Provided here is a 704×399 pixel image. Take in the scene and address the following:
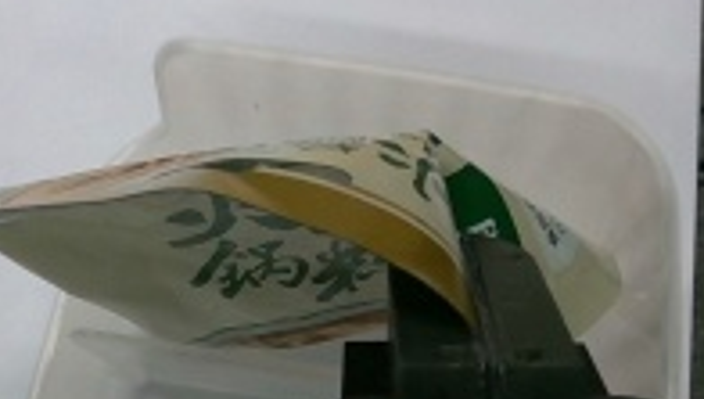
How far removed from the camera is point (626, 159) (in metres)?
0.186

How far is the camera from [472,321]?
0.092m

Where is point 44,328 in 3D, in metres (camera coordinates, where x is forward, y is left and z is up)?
(0.251, 0.097, -0.041)

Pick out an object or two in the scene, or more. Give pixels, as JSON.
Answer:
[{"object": "clear container", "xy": [598, 156]}]

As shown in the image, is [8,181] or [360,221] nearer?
[360,221]

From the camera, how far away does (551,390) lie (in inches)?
3.16

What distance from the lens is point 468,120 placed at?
196 millimetres

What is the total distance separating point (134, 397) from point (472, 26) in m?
0.178

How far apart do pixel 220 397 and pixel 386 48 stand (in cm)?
13.8

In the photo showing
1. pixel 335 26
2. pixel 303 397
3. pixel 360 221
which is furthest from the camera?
pixel 335 26

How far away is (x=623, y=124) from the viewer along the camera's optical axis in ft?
0.602

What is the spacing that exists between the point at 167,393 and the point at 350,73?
0.119m

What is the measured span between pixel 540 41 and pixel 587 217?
0.373ft

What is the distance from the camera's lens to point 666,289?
0.178 metres

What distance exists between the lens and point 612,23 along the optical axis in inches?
11.75

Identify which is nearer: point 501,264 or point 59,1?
point 501,264

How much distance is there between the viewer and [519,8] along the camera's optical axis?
30.0 centimetres

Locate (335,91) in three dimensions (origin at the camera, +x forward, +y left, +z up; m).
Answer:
(0.197, 0.004, 0.027)
